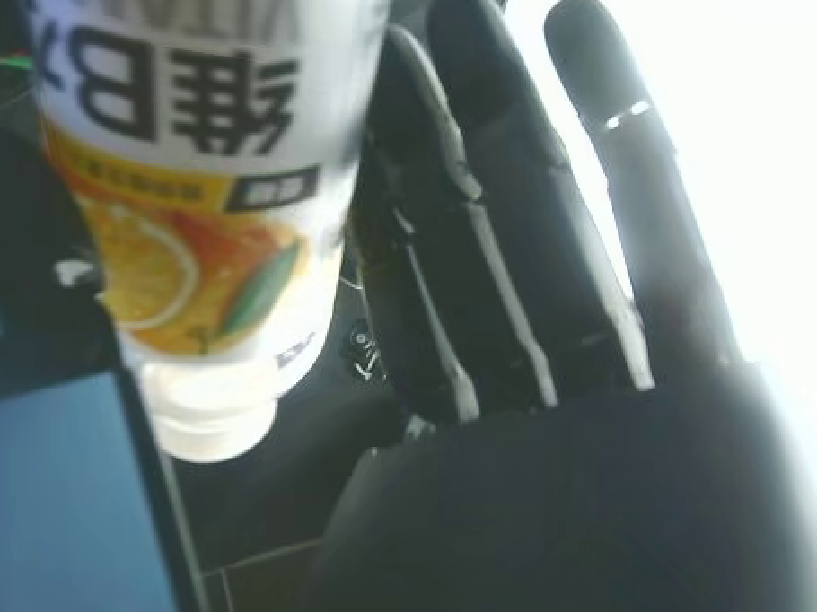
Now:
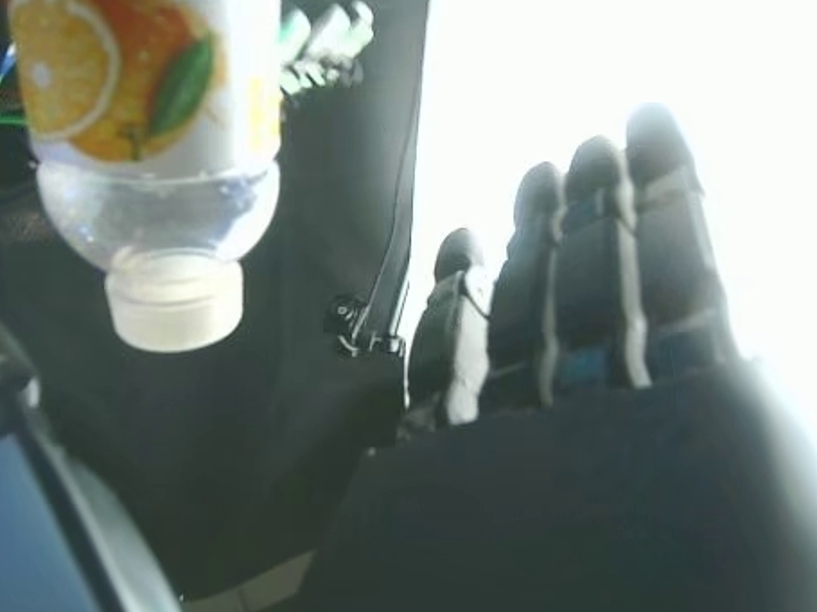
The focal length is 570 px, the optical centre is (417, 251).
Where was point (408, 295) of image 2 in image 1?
hidden
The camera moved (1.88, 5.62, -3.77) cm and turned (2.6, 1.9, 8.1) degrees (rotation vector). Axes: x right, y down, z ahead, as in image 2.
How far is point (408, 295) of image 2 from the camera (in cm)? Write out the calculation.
Match in image 1: hidden, so can't triangulate
Depth by eye ~ 62.1 cm
